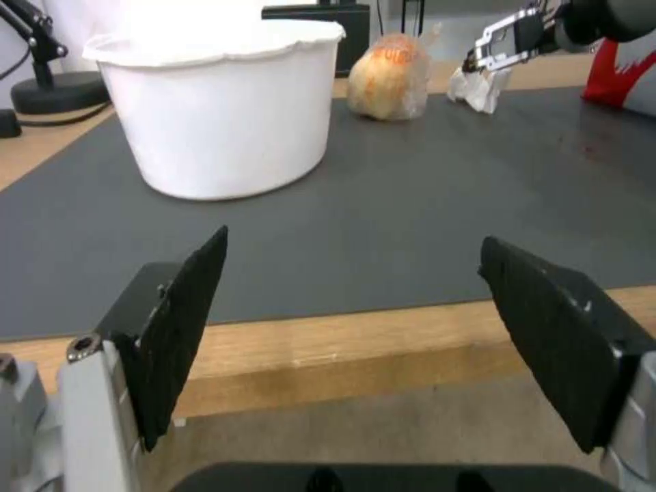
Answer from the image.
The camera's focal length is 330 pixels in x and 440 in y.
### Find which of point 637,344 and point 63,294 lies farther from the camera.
Point 63,294

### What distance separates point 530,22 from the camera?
38 centimeters

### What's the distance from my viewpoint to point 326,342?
17 centimeters

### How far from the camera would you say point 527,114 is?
43 centimeters

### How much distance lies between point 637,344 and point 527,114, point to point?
44 centimeters

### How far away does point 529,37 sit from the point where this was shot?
38 centimeters

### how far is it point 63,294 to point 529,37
48 centimeters

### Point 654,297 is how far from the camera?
19 centimeters

